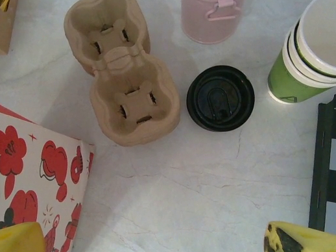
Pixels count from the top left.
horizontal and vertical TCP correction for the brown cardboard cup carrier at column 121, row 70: 3.9 centimeters to the left, 0.7 centimeters up
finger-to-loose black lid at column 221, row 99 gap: 30.3 centimeters
